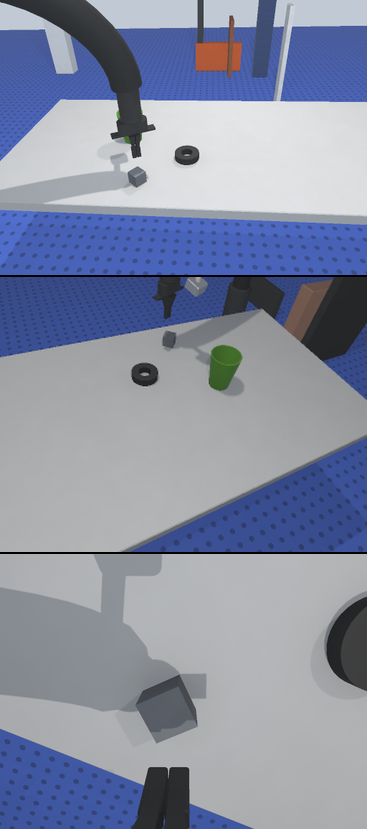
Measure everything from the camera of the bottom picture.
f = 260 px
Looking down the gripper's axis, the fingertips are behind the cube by 5 cm.
